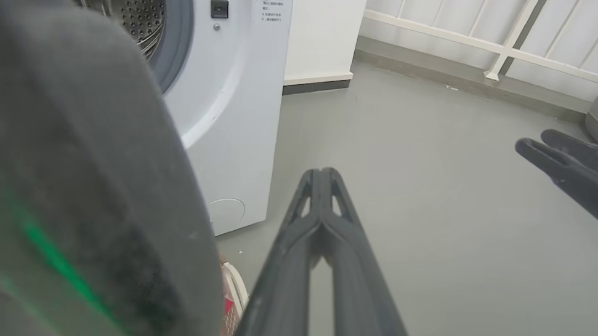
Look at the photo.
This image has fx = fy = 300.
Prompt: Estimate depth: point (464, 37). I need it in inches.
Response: Roughly 64.6 inches.

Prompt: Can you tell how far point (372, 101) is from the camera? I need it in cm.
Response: It's about 132.2 centimetres away.

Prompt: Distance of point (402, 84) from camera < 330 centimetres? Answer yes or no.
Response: Yes

